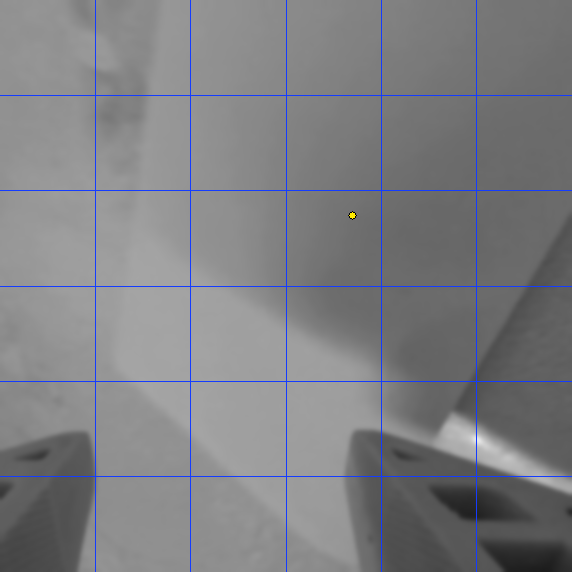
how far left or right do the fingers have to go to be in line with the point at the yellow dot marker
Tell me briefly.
Estimate: 2.9 cm to the right.
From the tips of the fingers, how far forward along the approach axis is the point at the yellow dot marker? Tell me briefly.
Roughly 3.1 cm ahead of the tips.
